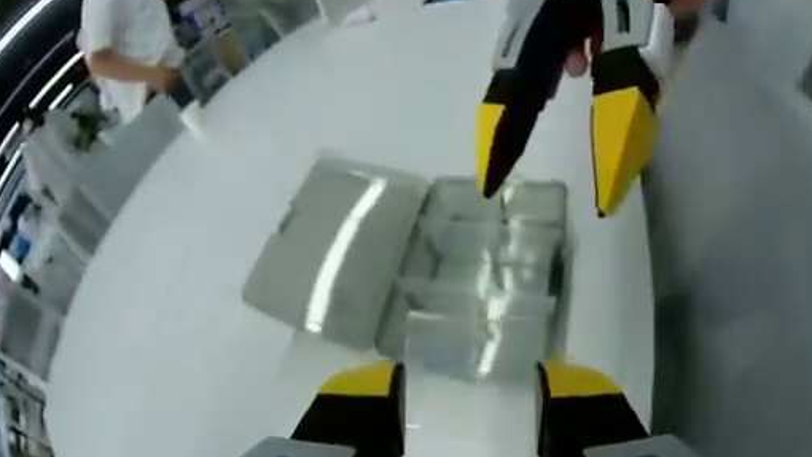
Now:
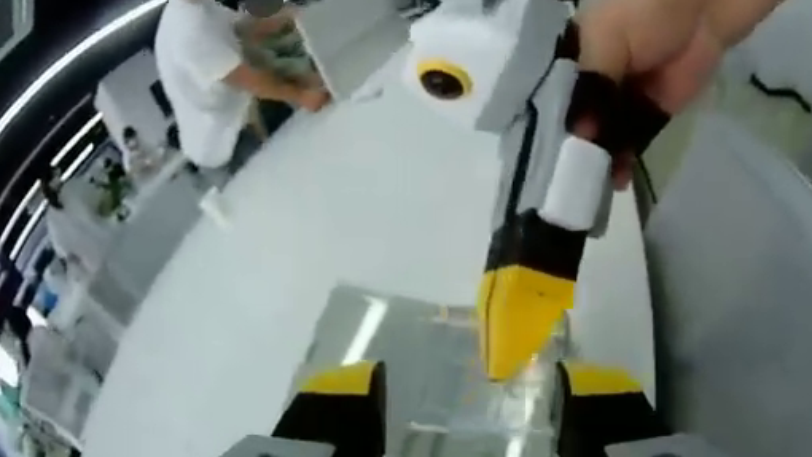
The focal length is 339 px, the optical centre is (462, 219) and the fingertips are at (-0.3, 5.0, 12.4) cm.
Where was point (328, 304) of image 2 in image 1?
[309, 178]
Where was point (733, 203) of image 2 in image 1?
[734, 122]
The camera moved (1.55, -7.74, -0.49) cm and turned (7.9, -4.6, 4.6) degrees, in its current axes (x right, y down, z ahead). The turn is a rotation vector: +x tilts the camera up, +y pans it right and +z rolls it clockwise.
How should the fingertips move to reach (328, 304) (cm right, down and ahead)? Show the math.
Match in image 1: (309, 178)
Lens distortion: too large to triangulate
Depth by eye ≈ 32.1 cm
Right of the camera ≈ -13.8 cm
Down from the camera ≈ 8.8 cm
Offset = (right, down, depth) - fingertips = (-13.8, 8.8, 32.1) - (-0.3, 5.0, 12.4) = (-13.5, 3.8, 19.7) cm
Would closing now pinch that exact spot? no
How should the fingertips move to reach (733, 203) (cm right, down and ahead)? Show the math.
Match in image 1: (734, 122)
Lens distortion: too large to triangulate
Depth by eye ≈ 21.6 cm
Right of the camera ≈ 22.6 cm
Down from the camera ≈ -1.3 cm
Offset = (right, down, depth) - fingertips = (22.6, -1.3, 21.6) - (-0.3, 5.0, 12.4) = (22.9, -6.3, 9.2) cm
Would closing now pinch that exact spot? no
